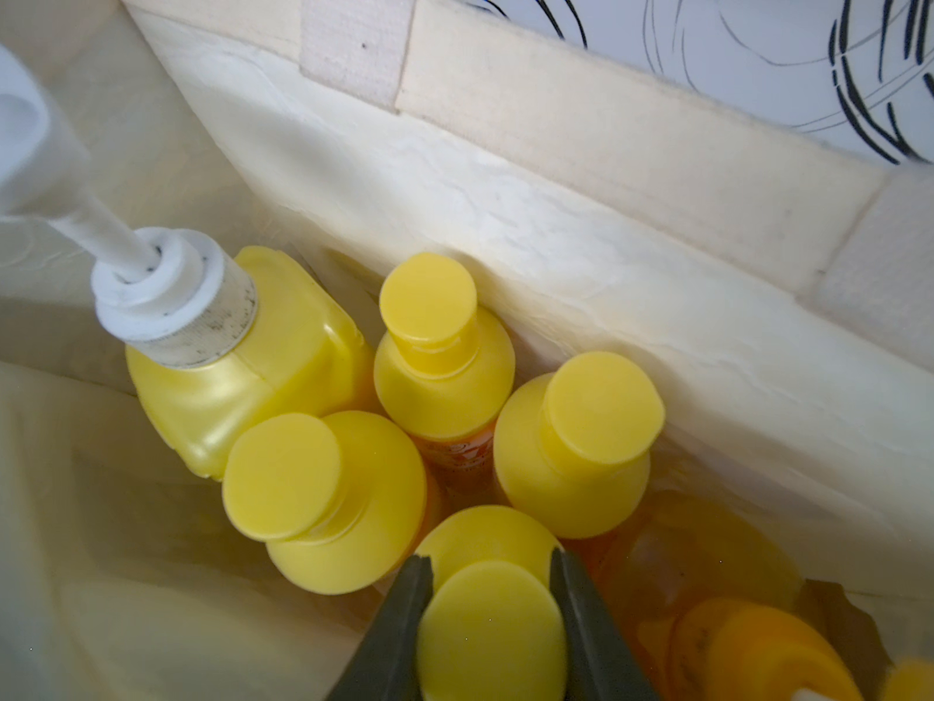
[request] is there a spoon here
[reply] no
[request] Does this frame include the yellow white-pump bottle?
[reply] yes
